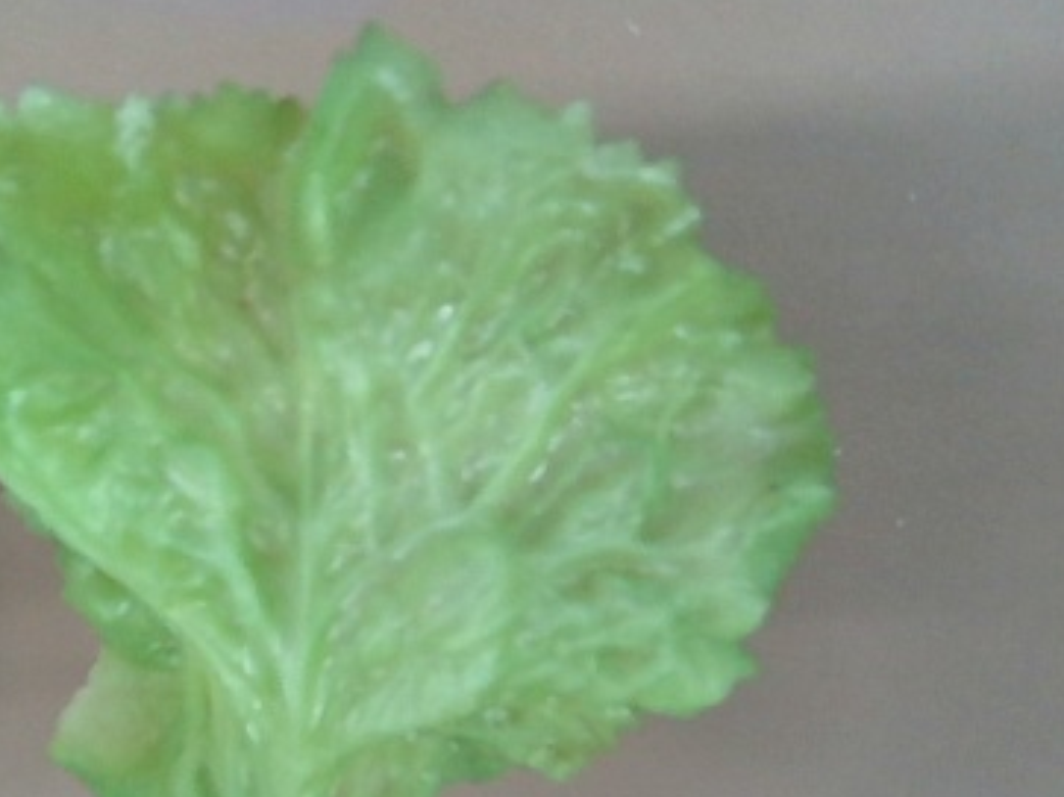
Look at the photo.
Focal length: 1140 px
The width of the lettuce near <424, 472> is 0.082 meters.
